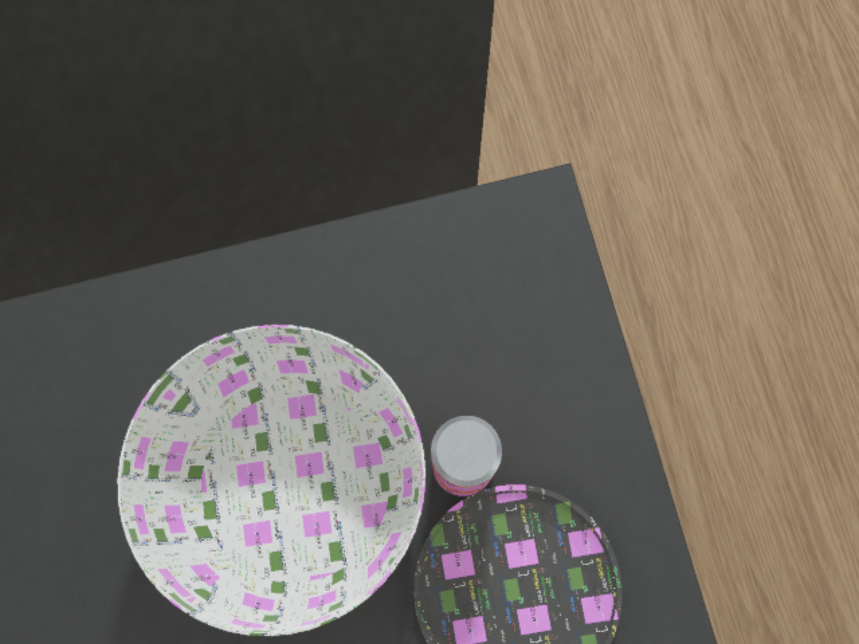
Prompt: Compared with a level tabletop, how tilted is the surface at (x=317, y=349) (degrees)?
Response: 80

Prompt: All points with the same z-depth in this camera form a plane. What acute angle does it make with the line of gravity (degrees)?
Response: 77

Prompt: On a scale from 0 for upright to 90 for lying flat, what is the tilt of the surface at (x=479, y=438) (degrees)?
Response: 90

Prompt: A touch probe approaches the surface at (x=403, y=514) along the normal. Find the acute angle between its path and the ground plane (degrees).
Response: 22

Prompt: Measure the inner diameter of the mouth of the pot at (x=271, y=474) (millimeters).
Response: 228

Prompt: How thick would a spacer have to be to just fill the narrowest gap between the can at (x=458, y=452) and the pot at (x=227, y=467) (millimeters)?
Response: 5

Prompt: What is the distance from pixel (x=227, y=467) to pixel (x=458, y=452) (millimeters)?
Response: 239

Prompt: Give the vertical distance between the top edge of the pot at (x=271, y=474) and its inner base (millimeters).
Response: 122

